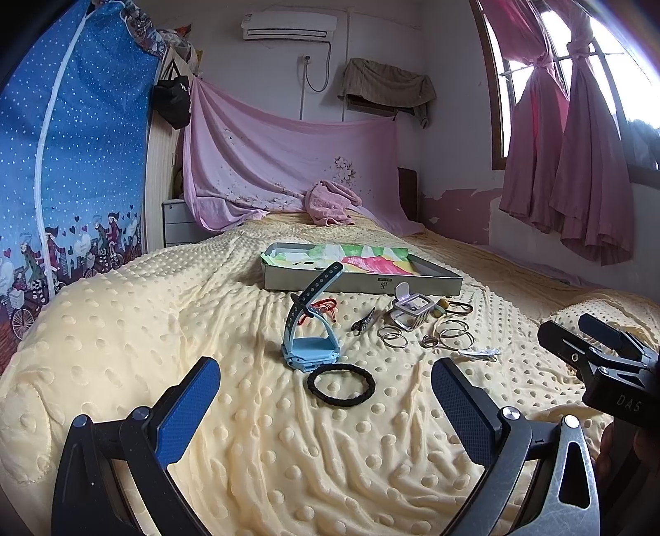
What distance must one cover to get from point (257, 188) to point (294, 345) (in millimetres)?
1512

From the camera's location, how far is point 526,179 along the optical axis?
867mm

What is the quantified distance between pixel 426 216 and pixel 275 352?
2012 millimetres

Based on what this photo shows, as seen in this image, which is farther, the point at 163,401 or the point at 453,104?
the point at 453,104

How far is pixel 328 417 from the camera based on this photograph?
0.173m

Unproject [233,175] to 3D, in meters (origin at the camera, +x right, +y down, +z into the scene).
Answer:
(-0.621, -0.753, 1.506)

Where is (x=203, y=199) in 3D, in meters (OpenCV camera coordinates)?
(-0.749, -0.533, 1.353)

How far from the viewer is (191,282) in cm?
32.1

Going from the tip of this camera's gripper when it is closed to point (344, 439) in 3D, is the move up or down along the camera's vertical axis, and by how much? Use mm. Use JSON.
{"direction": "down", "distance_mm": 71}

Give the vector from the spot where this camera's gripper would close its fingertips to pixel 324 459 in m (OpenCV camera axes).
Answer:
(-0.001, 0.077, 0.007)

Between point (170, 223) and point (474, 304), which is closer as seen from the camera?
point (474, 304)

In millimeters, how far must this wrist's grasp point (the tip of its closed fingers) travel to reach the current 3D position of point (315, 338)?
135

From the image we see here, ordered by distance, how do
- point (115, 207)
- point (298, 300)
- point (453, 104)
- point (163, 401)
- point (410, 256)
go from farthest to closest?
point (453, 104)
point (115, 207)
point (410, 256)
point (298, 300)
point (163, 401)

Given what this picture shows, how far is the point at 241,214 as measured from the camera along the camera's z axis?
1.418 meters

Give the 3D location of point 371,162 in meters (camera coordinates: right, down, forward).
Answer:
(0.359, -1.001, 1.846)

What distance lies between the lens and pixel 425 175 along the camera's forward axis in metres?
1.885

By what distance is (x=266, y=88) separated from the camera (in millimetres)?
1545

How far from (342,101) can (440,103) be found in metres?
0.812

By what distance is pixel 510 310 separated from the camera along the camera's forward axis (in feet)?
1.240

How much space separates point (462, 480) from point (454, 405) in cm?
9.5

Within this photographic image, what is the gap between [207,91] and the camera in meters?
1.381

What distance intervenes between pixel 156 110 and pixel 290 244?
1.238 m

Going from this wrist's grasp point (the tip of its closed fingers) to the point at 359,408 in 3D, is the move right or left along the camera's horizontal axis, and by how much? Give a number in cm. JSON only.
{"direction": "right", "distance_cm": 2.6}

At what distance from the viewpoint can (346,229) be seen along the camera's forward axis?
118.6 centimetres

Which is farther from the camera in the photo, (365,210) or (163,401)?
(365,210)

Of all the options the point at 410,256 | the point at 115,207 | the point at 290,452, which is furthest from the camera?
the point at 115,207

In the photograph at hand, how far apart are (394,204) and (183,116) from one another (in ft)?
5.454
